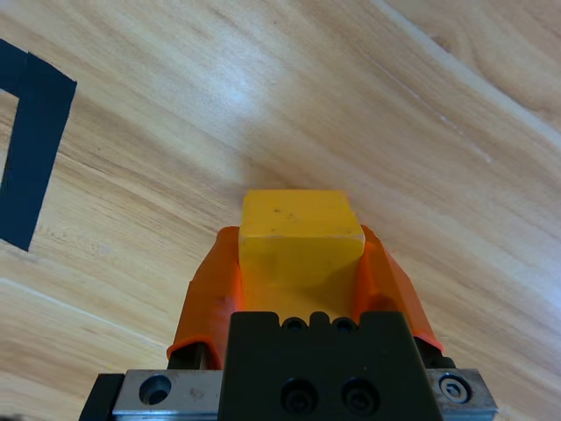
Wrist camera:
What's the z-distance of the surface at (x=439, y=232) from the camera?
17.0 cm
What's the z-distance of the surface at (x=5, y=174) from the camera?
16.2 cm
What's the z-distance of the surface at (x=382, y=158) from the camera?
15.2 cm
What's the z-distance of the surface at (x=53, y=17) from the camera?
12.8 cm
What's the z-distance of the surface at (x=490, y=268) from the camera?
18.0 cm
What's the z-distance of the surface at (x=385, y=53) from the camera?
13.1 cm
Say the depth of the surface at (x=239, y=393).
6.5 cm
